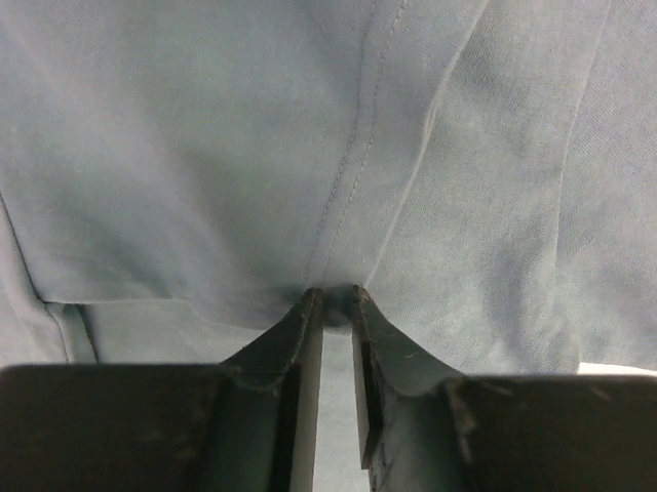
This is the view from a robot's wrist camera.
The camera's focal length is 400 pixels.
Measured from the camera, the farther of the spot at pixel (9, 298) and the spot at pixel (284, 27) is the spot at pixel (9, 298).
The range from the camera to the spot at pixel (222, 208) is 136 mm.
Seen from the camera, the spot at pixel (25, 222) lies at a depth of 136 mm.
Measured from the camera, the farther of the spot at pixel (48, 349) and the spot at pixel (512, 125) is the spot at pixel (48, 349).
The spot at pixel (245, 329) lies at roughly 156 mm from the camera.
